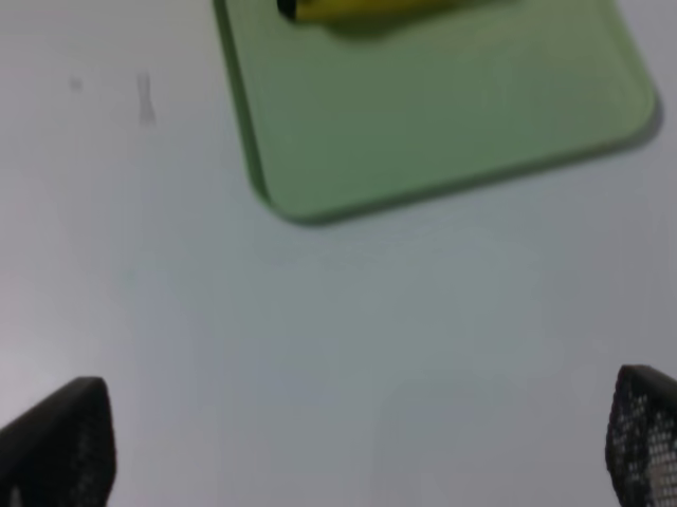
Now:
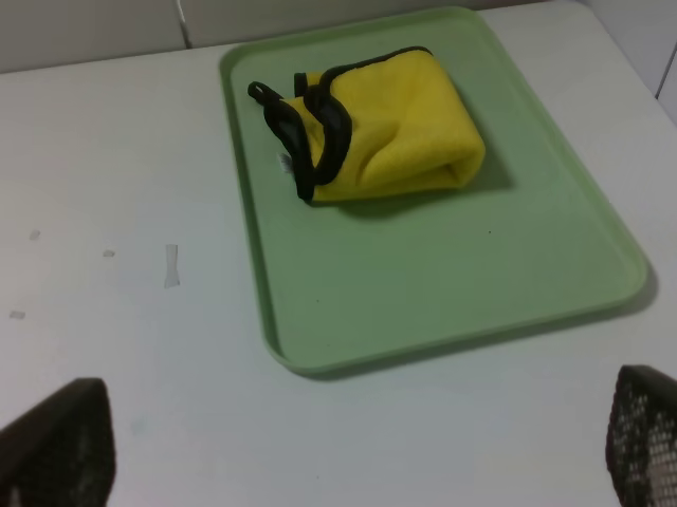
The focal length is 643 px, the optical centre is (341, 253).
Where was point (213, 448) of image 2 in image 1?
[205, 292]
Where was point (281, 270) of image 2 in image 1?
[264, 104]
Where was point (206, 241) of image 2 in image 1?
[180, 69]
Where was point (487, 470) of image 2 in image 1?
[474, 310]
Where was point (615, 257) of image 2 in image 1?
[624, 83]
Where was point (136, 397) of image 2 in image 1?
[123, 242]
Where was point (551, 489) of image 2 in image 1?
[536, 326]
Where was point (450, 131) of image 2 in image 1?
out of view
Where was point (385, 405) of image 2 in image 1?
[376, 248]
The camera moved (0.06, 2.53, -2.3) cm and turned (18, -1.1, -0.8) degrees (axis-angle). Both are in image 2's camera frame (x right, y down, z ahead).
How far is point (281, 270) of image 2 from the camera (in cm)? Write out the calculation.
Match in image 1: (264, 104)
Lens distortion: small
Without the rotation = (264, 104) rotated by (-18, 1.1, 0.8) degrees = (279, 308)
Disparity in y = 308 − 270 = 38 px
Pixels from centre = 308 − 253 = 55 px
Depth = (focal length × move down − pixels from centre × move ahead) / disparity = (643 × 2.53 − 55 × (-2.3)) / 38 = (1626.79 − (-126.5)) / 38 = 1753.29 / 38 = 46.1 cm
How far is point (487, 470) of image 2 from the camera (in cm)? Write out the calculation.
Match in image 1: (474, 310)
Lens distortion: small
Without the rotation = (474, 310) rotated by (-18, 1.1, 0.8) degrees = (496, 530)
Disparity in y = 530 − 470 = 60 px
Pixels from centre = 530 − 253 = 277 px
Depth = (focal length × move down − pixels from centre × move ahead) / disparity = (643 × 2.53 − 277 × (-2.3)) / 60 = (1626.79 − (-637.1)) / 60 = 2263.89 / 60 = 37.7 cm
